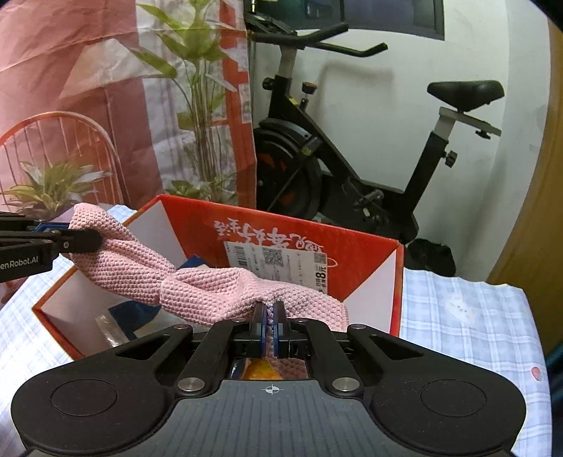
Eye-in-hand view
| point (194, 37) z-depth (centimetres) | 55.4 |
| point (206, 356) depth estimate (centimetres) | 6.9 |
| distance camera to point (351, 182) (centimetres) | 69.3 |
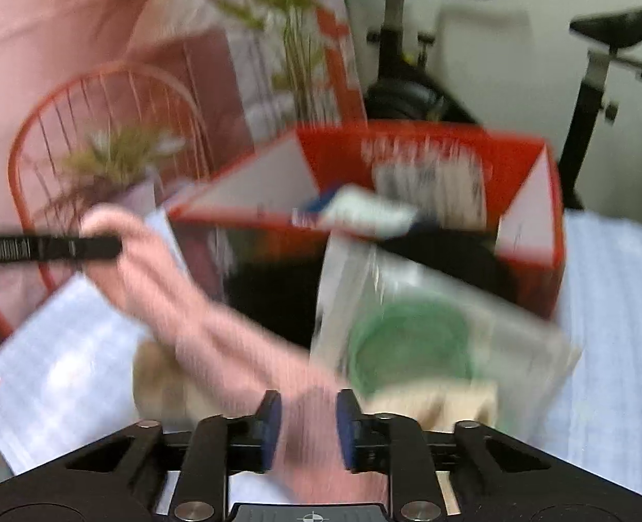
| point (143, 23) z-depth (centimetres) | 57.1 |
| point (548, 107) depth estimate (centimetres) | 99.1 |
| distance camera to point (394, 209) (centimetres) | 39.2 |
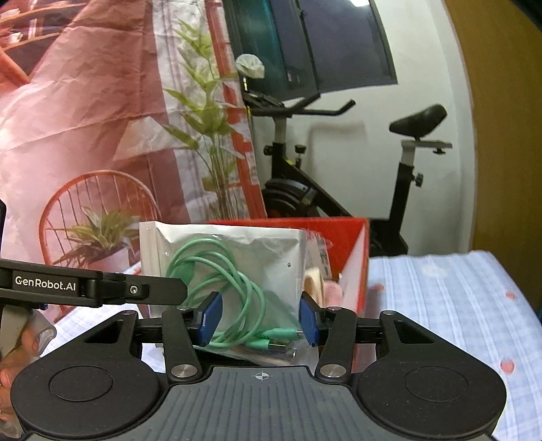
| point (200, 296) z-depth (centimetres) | 15.4 |
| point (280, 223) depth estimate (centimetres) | 43.2 |
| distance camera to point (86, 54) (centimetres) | 47.3 |
